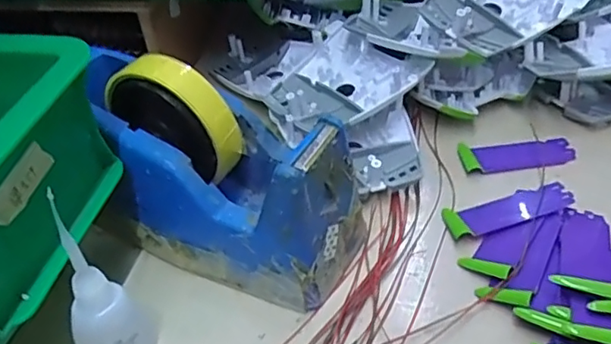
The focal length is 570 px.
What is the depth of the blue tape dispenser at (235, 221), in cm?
34.0
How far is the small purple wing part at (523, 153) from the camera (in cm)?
41.3
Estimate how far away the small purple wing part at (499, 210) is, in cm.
36.1
